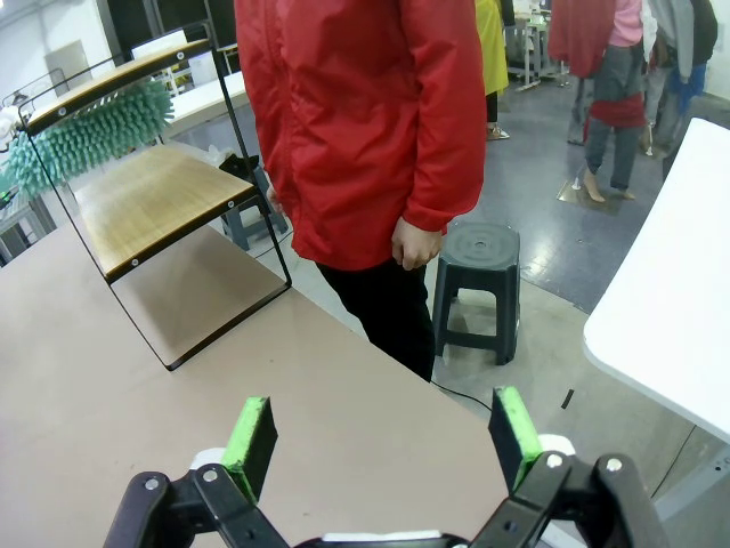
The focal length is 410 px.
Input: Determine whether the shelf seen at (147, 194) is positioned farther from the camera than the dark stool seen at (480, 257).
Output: Nope.
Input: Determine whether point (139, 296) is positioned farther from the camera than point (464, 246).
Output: Nope.
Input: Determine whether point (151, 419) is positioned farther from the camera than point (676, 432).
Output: Nope.
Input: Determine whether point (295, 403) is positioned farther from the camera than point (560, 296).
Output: Nope.
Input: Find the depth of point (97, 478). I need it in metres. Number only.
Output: 0.367
